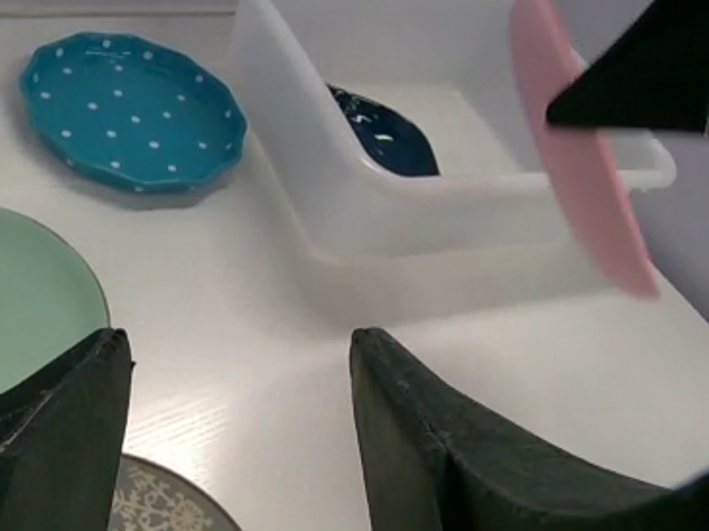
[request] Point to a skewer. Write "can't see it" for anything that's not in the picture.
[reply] can't see it
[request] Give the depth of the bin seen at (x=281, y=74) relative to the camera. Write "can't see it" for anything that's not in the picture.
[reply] ~618 mm.
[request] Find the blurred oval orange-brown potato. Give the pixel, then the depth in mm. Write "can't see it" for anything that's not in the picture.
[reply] can't see it
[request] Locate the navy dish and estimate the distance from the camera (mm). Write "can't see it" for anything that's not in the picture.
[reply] (x=387, y=132), 740 mm
